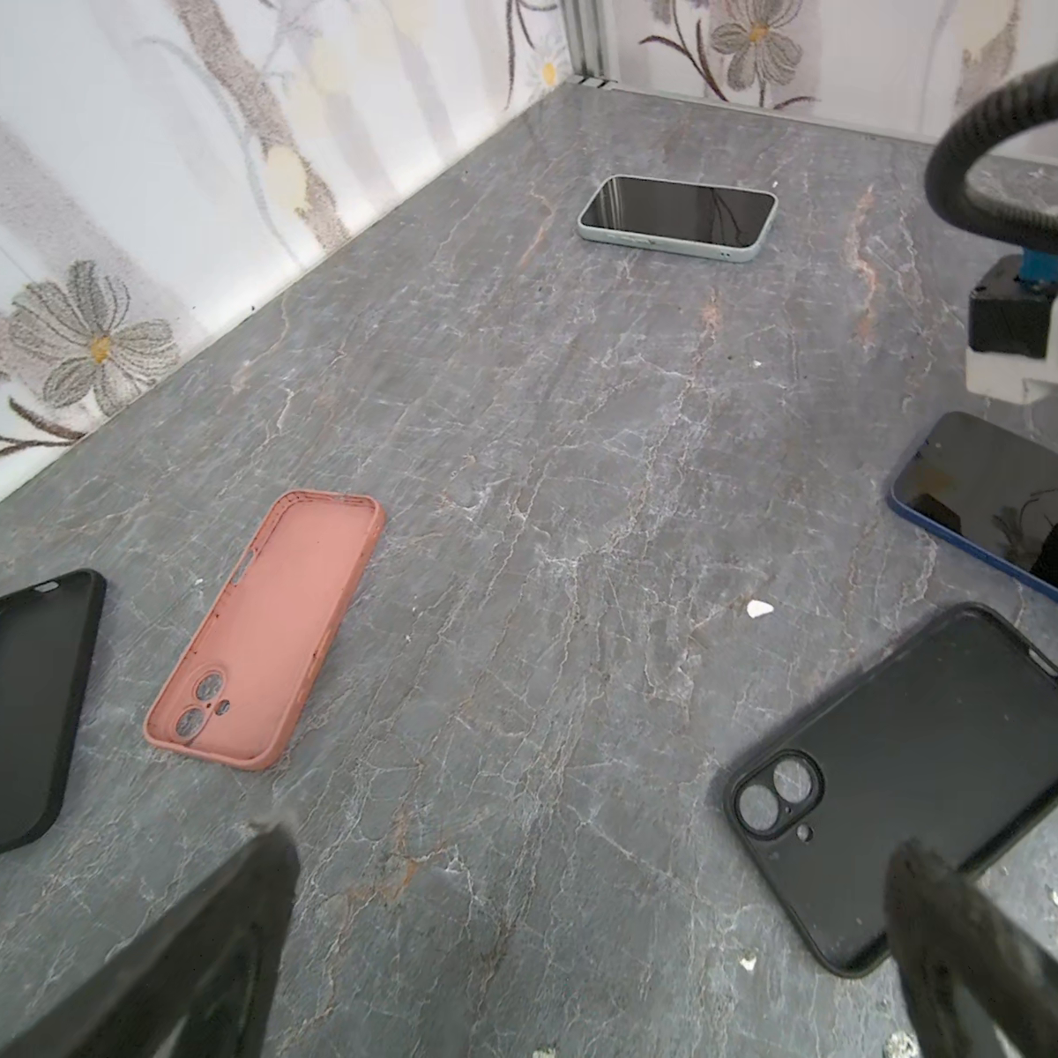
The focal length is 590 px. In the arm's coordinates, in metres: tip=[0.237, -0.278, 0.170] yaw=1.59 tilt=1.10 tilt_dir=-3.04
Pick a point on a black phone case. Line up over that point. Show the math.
Black phone case: pixel (1, 740)
Going straight down, the gripper lands at: (648, 930)
Offset right in the picture ≈ -0.334 m
Offset up in the picture ≈ 0.084 m
Picture right, in the arm's axes = (cos(yaw), sin(yaw)) = (cos(1.59), sin(1.59)) = (-0.019, 1.000)
Picture up, in the arm's axes = (-sin(yaw), cos(yaw)) = (-1.000, -0.019)
Move = offset right · picture right + offset up · picture up = -0.334 · (-0.019, 1.000) + 0.084 · (-1.000, -0.019) = (-0.078, -0.336) m
Target = tip + move = (0.237, -0.278) + (-0.078, -0.336) = (0.159, -0.614) m
Length of the move = √((-0.078)² + (-0.336)²) = 0.345 m
Lined up already (within 0.02 m)? 0.345 ≥ 0.02, so no
